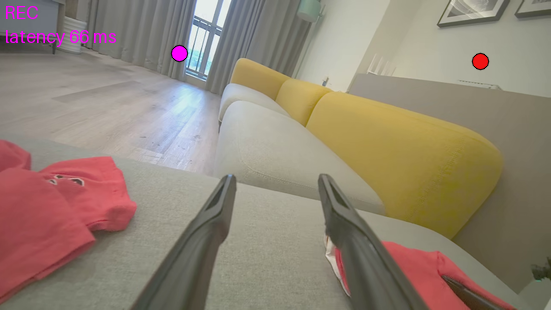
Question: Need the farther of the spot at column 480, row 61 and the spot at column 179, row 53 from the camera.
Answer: spot at column 179, row 53

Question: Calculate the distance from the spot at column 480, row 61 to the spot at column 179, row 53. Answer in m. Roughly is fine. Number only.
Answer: 3.4

